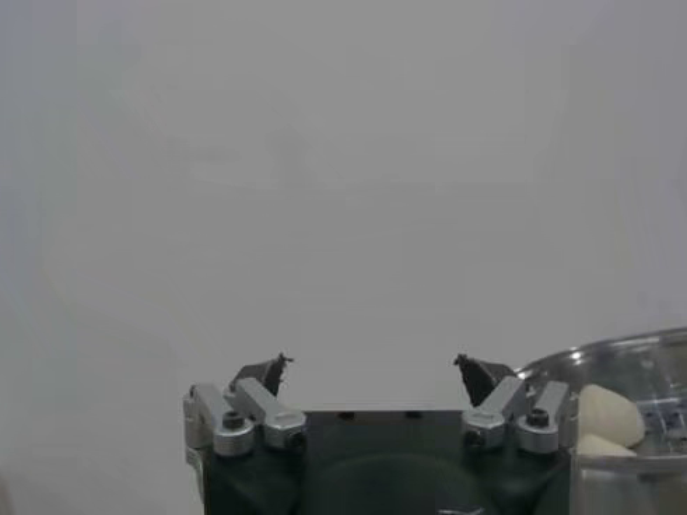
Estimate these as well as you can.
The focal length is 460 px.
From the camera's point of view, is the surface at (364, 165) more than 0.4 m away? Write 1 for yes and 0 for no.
1

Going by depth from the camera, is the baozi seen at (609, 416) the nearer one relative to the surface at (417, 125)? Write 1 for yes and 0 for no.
1

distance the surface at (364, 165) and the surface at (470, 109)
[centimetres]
~18.6 cm

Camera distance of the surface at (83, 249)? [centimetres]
~67.1 cm

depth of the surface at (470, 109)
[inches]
~27.7 in

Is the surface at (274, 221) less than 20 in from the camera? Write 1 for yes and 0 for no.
0

